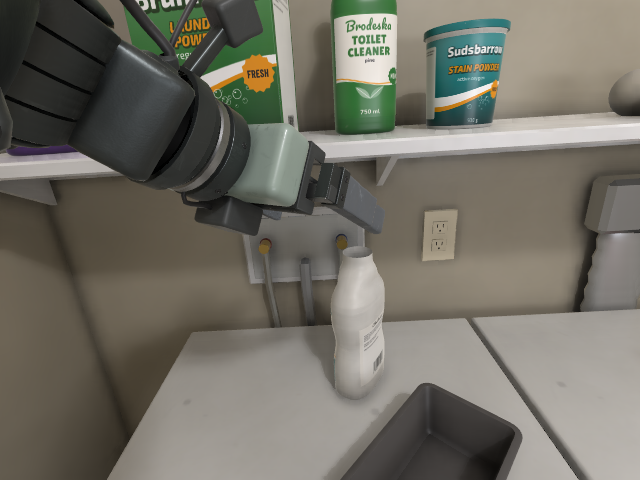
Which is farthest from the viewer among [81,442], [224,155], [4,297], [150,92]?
[81,442]

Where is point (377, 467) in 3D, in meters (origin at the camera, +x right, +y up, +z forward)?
(0.067, -0.266, 0.398)

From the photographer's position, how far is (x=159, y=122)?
0.526 ft

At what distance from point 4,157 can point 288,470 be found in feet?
1.966

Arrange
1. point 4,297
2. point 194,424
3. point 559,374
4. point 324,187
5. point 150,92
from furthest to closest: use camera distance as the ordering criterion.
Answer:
point 4,297 → point 559,374 → point 194,424 → point 324,187 → point 150,92

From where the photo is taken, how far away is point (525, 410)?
0.508m

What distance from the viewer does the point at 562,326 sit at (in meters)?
0.687

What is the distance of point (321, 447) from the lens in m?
0.472

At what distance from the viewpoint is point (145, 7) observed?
0.414 metres

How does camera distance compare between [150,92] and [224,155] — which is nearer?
[150,92]

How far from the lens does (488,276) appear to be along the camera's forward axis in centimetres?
77.0

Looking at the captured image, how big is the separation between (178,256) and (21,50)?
2.348ft

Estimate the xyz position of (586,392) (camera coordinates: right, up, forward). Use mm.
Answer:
(416, -238, 532)

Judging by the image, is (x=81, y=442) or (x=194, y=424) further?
(x=81, y=442)

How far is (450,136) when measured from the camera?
1.299ft

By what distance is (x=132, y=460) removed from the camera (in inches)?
18.55

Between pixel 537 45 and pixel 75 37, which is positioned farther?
pixel 537 45

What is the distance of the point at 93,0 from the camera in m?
0.128

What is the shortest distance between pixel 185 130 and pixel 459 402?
457 millimetres

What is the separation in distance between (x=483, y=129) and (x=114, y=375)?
3.224 feet

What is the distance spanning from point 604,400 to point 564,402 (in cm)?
6.0

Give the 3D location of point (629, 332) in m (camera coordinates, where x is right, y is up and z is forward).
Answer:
(0.597, -0.179, 0.658)

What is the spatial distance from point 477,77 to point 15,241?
825 millimetres
